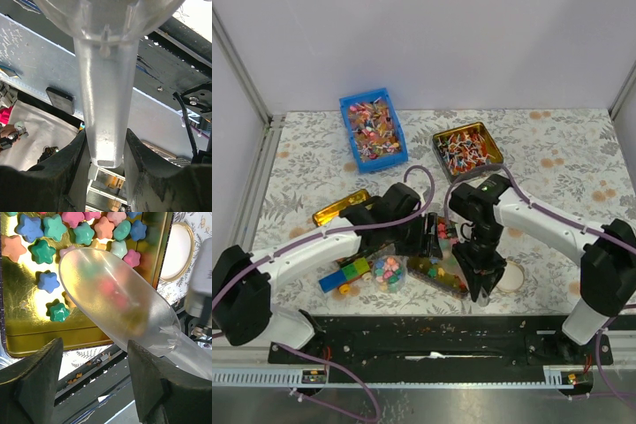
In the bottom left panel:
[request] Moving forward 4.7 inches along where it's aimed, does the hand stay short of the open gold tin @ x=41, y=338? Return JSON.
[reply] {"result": false}
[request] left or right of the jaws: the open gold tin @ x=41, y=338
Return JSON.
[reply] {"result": "left"}
